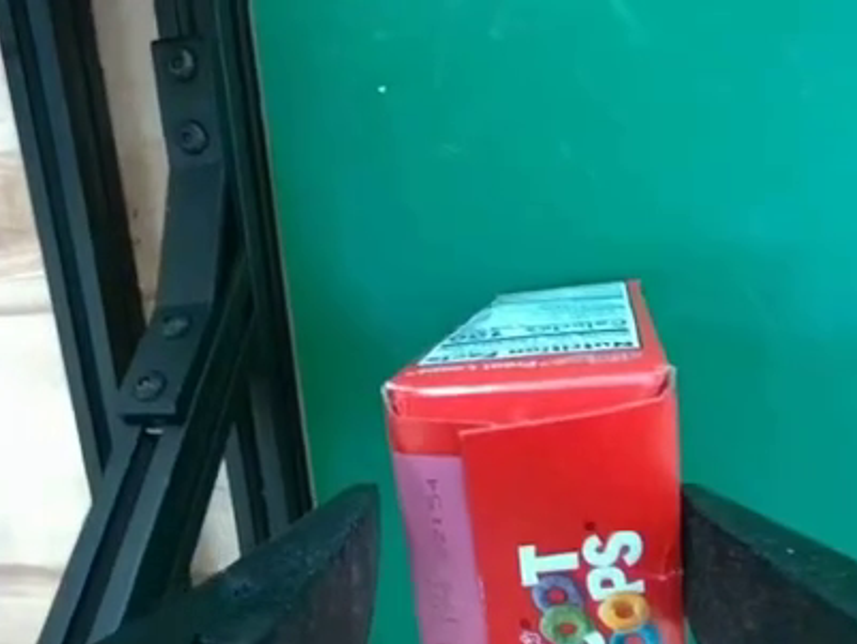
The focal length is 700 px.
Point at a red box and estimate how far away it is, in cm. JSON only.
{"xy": [531, 409], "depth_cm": 9.2}
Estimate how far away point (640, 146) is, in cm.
19.7
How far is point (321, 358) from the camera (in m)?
0.229
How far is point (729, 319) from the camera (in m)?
0.207
